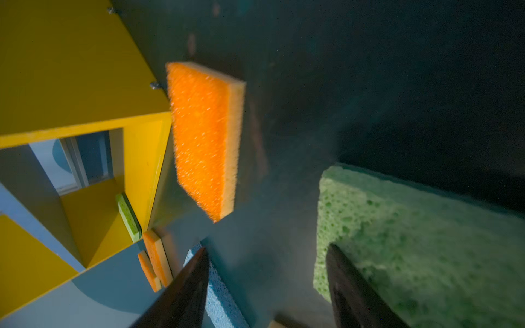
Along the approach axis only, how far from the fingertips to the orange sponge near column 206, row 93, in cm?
Roughly 6.7 centimeters.
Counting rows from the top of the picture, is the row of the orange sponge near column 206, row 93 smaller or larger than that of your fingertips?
The row number is smaller for the orange sponge near column 206, row 93.
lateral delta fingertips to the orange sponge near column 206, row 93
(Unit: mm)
About 36 millimeters to the left, I think.
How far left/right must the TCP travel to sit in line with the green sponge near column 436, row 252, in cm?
5.8 centimeters to the right or so.
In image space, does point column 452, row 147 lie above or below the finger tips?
In the image, point column 452, row 147 is above the finger tips.
